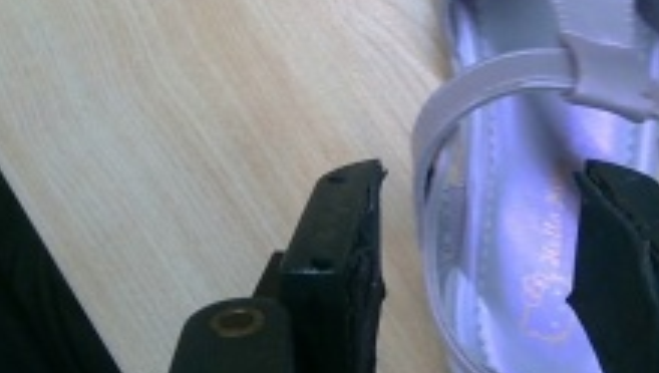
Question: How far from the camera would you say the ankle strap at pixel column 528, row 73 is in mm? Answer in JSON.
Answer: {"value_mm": 125}

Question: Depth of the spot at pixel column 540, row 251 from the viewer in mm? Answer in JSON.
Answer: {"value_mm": 149}

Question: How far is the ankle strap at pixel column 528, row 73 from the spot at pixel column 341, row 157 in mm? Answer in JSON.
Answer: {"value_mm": 81}

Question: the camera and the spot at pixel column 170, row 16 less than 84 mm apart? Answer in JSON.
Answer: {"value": false}

